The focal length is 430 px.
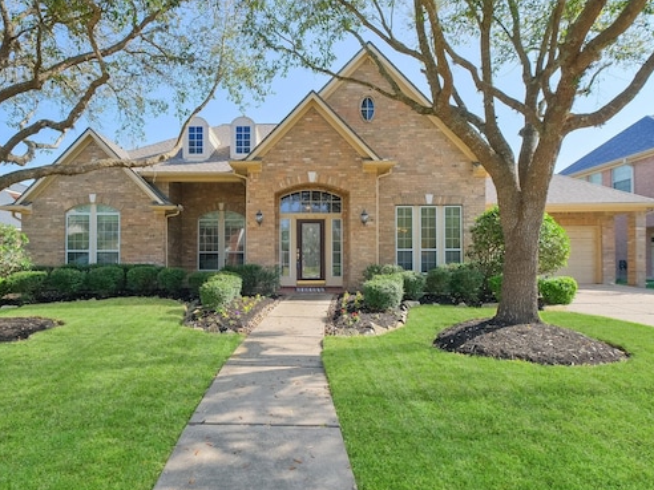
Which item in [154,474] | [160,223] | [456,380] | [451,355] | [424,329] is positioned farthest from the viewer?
[160,223]

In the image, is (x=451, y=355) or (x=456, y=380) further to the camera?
(x=451, y=355)

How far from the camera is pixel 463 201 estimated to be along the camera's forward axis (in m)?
14.8

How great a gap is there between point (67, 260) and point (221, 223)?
5482 mm

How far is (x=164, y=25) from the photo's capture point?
9.71m

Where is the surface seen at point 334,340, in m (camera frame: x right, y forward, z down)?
(0.11, 7.34, 1.66)

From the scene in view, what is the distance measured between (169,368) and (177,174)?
10581mm

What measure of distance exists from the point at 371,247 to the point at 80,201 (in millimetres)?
9950

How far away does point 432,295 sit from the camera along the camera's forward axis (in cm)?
1255

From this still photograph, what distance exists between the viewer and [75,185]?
14000mm

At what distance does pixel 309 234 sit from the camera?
582 inches

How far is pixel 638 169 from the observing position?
83.1 ft

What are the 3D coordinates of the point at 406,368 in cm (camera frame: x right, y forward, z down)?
(104, 573, 165)

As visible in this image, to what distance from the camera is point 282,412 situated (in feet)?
14.1

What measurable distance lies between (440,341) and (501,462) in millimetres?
3867

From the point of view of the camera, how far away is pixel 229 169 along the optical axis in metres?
15.1

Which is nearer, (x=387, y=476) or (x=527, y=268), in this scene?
(x=387, y=476)

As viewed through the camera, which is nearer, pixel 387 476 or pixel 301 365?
pixel 387 476

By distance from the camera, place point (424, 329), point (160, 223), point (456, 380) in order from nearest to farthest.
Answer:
point (456, 380) < point (424, 329) < point (160, 223)

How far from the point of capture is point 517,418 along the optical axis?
413 cm

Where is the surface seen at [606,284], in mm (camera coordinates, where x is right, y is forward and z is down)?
(11349, 18294, 1654)

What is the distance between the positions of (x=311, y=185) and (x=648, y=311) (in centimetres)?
954

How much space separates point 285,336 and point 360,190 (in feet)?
22.3
